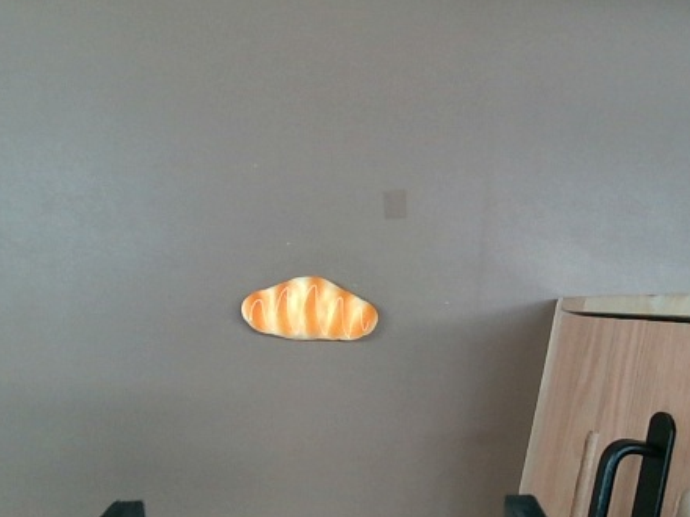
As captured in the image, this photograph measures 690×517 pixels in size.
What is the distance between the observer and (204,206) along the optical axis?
2.105 ft

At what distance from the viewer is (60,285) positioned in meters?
0.64

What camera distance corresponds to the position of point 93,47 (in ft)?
2.16

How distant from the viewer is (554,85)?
638mm

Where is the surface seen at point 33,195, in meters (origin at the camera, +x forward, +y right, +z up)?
(0.649, -0.325, 0.066)

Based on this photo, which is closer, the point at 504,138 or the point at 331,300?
the point at 331,300

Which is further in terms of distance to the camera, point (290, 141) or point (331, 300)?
point (290, 141)

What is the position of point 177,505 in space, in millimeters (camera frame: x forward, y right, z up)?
(621, -172, -255)

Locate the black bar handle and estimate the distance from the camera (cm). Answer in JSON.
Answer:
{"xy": [637, 505], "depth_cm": 36.3}

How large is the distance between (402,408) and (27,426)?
38.9cm

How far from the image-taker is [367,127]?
642 mm

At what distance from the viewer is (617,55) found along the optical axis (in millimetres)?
638

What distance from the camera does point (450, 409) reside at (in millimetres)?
617

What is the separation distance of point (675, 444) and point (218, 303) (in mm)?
439

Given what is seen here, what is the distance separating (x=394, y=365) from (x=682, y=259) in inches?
12.65

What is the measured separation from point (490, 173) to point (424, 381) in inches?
8.95

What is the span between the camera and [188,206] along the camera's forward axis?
642mm

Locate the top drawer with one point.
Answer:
[620,434]
